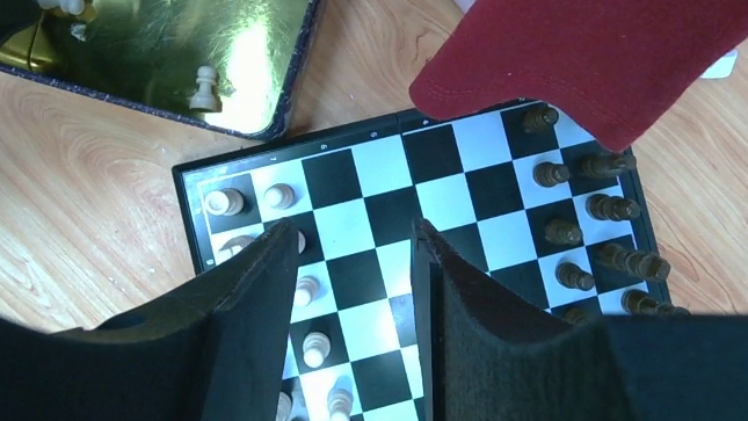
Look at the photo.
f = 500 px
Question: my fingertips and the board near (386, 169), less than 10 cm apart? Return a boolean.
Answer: False

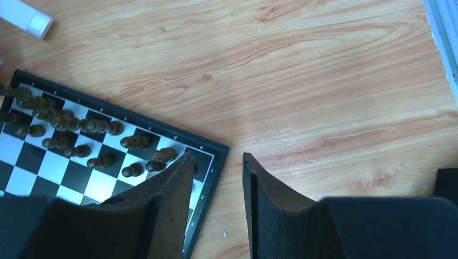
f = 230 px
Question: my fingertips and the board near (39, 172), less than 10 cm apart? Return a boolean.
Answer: False

